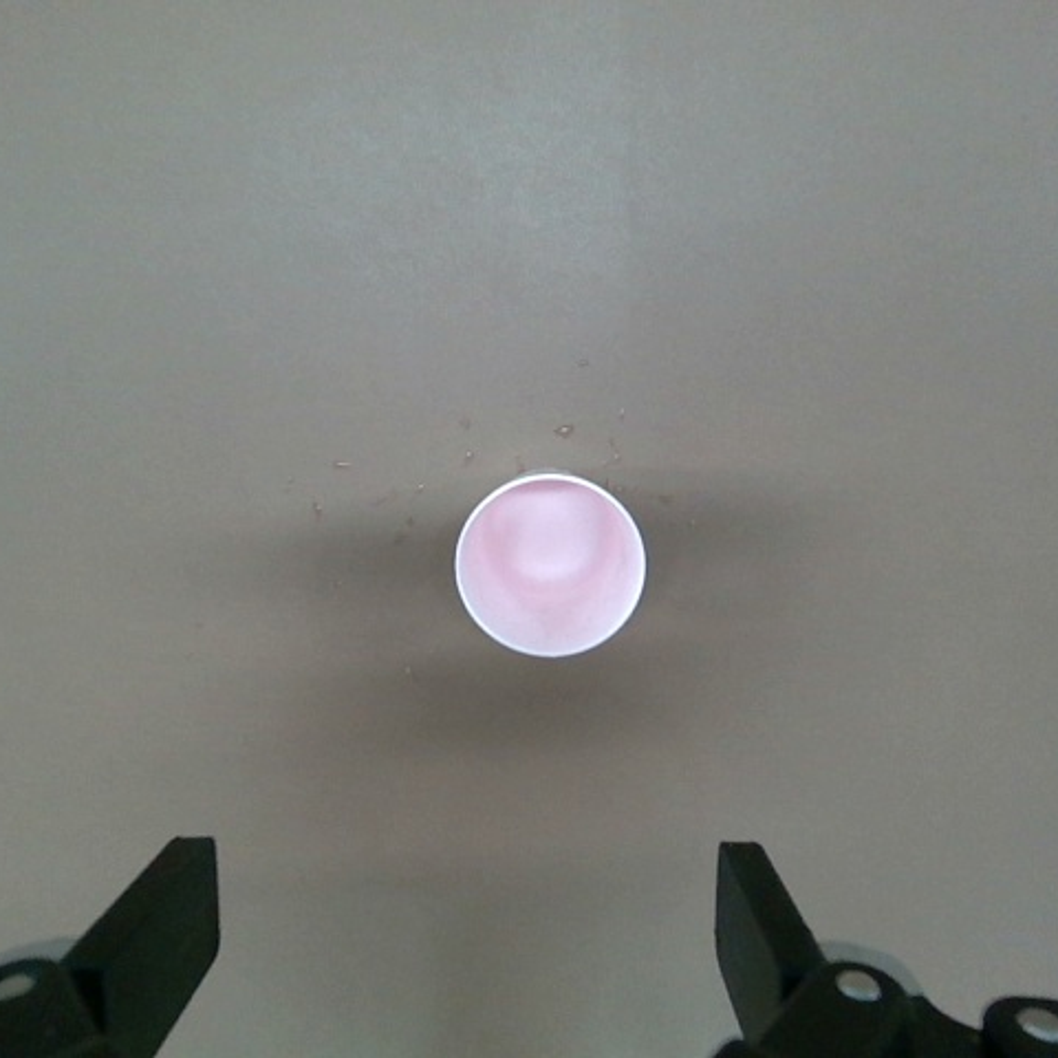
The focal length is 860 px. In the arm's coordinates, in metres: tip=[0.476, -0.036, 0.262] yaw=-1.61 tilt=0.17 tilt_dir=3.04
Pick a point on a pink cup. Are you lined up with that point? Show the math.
Pink cup: at (554, 567)
Where the gripper would land: (507, 536)
Error right in the image ≈ 0.022 m
Error up in the image ≈ -0.018 m
Image right, in the arm's axes = (cos(yaw), sin(yaw)) = (cos(-1.61), sin(-1.61)) = (-0.039, -0.999)
Image up, in the arm's axes = (-sin(yaw), cos(yaw)) = (0.999, -0.039)
Move = error right × image right + error up × image up = 0.022 × (-0.039, -0.999) + (-0.018) × (0.999, -0.039) = (-0.019, -0.021) m
New position = tip + move = (0.476, -0.036) + (-0.019, -0.021) = (0.457, -0.057) m
Distance to move = √((-0.019)² + (-0.021)²) = 0.028 m
Lined up (within 0.02 m)? 0.028 ≥ 0.02, so no
